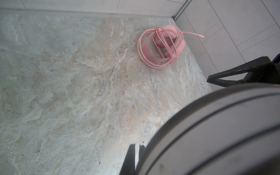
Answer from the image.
Is the point at (111,61) located more distant from the camera compared to the point at (50,86)? Reply YES or NO.
=> YES.
Tell me how far into the scene the point at (227,56) sits, measured from the camera.
=> 22.4 inches.
Between the point at (218,44) and the point at (48,27), which is further from where the shot was taken?
=> The point at (218,44).
How much distance lies between the point at (48,27) and the point at (111,61), point to point?
=> 8.6 inches.
Which one's further back, the point at (205,47) or the point at (20,9)?
=> The point at (205,47).
Report the point-to-point distance between the point at (218,44) and the point at (205,47).
=> 2.6 inches.
how far away is the point at (50,86) from the point at (20,9)
=> 10.7 inches.
